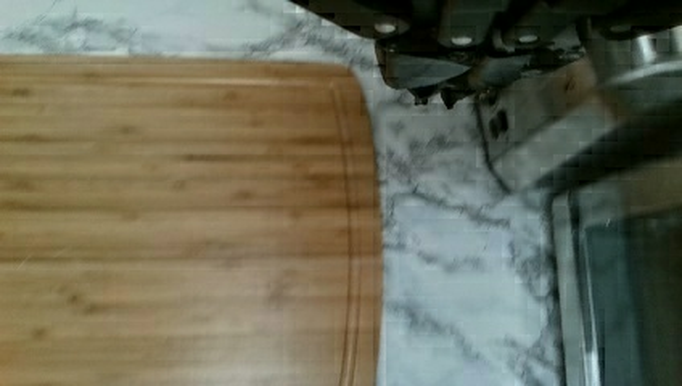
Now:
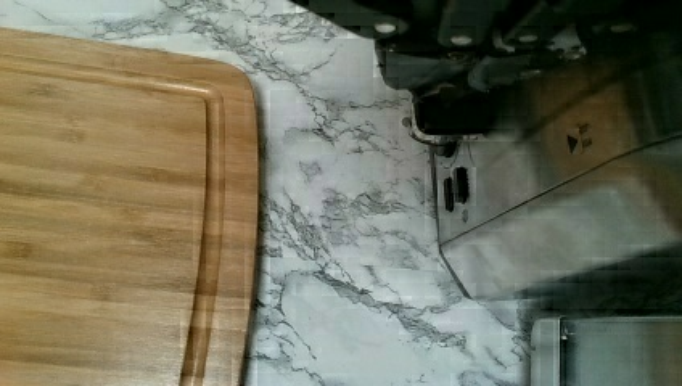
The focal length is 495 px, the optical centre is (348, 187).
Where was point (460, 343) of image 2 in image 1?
[506, 225]
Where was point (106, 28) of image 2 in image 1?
[252, 48]
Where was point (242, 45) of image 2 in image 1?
[340, 50]
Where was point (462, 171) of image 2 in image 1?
[502, 114]
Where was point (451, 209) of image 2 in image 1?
[496, 137]
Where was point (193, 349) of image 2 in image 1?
[353, 239]
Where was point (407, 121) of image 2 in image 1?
hidden
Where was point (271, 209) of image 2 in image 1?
[378, 156]
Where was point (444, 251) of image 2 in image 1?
[494, 165]
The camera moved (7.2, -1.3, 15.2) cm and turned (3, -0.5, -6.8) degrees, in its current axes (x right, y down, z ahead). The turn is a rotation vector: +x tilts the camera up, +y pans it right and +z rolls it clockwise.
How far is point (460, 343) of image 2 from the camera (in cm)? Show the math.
Same point in image 1: (506, 225)
Lens distortion: small
With the camera's turn undone = (506, 225) rotated by (-3, 0.5, 6.8) degrees = (505, 270)
Shift in y = 270 - 343 = -73 px
Pixels from centre = 270 - 187 = 83 px
Depth = (focal length * move down - pixels from centre * move ahead) / shift = (495 * (-1.3) - 83 * 15.2) / (-73) = (-643.5 - 1261.6) / (-73) = -1905.1 / (-73) = 26.1 cm
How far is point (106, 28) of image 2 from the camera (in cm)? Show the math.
Same point in image 1: (252, 48)
Lens distortion: small
With the camera's turn undone = (252, 48) rotated by (-3, 0.5, 6.8) degrees = (273, 66)
Shift in x = 273 - 106 = 167 px
Pixels from centre = 273 - 348 = -75 px
Depth = (focal length * move right - pixels from centre * move ahead) / shift = (495 * 7.2 - (-75) * 15.2) / 167 = (3564 - (-1140)) / 167 = 4704 / 167 = 28.2 cm
